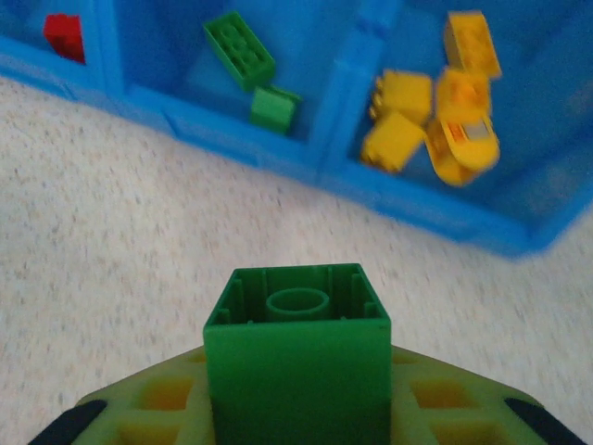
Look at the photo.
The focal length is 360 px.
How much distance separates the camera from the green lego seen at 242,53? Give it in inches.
Its depth is about 11.6 inches.
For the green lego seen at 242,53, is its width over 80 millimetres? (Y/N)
N.
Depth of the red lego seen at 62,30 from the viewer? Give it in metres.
It's roughly 0.279 metres from the lens.
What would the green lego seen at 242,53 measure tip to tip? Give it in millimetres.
around 66 millimetres
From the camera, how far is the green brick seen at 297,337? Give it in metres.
The camera is 0.060 metres from the green brick seen at 297,337.
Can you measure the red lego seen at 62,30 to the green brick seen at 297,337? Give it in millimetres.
Looks like 333 millimetres.
